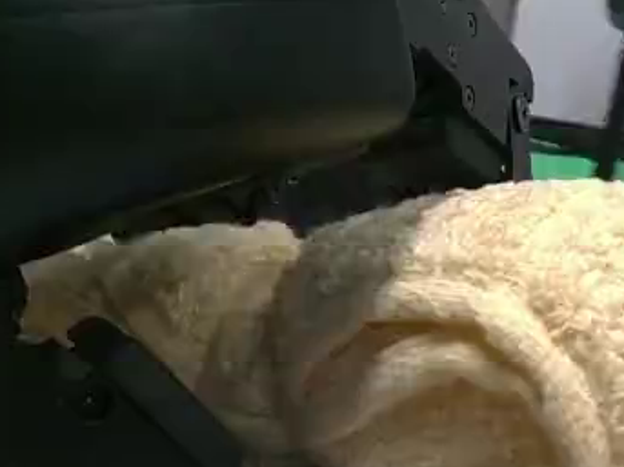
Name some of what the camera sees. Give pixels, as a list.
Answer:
- towel (563, 378)

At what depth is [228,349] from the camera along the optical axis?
0.337 feet

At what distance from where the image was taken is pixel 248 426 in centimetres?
10.2

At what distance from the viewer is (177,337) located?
0.341 feet

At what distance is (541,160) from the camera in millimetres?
855

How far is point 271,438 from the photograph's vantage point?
0.101m
